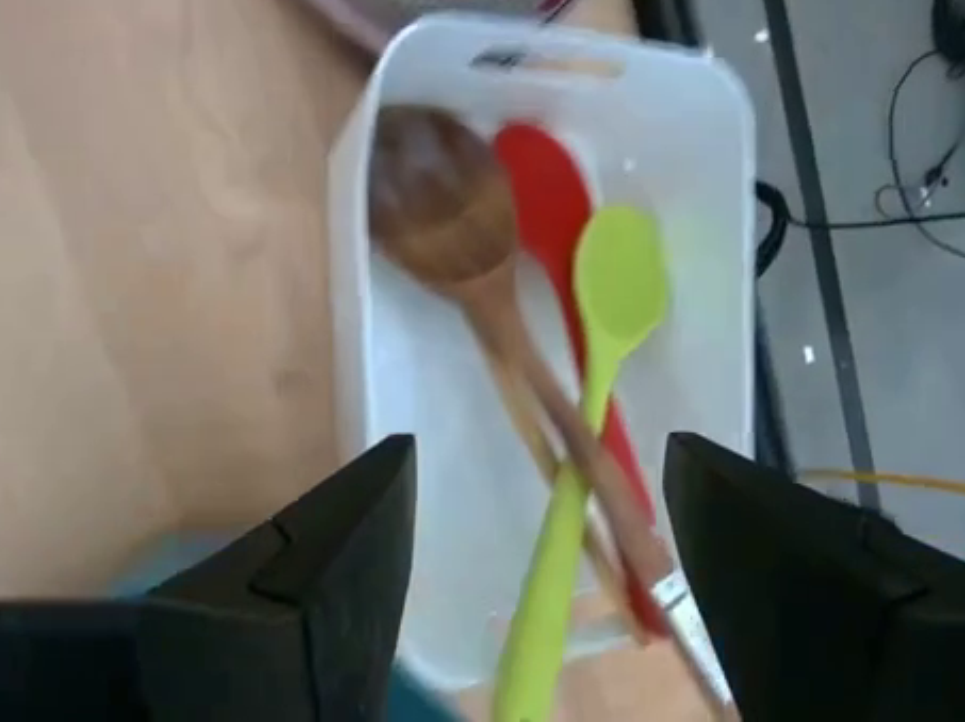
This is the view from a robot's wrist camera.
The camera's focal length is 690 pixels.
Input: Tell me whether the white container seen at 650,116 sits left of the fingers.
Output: no
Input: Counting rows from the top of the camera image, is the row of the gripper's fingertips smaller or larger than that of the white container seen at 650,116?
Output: larger
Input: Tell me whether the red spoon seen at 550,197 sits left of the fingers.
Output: no
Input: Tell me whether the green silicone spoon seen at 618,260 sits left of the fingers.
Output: no
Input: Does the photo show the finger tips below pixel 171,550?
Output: no
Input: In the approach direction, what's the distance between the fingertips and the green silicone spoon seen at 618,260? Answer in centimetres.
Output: about 16.2 centimetres
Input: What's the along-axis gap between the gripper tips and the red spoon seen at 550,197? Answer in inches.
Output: about 7.0 inches
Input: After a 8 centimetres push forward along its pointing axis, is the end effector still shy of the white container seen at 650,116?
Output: yes
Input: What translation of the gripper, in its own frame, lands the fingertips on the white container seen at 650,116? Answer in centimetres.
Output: 5.5 centimetres right, 4.5 centimetres up and 17.9 centimetres forward
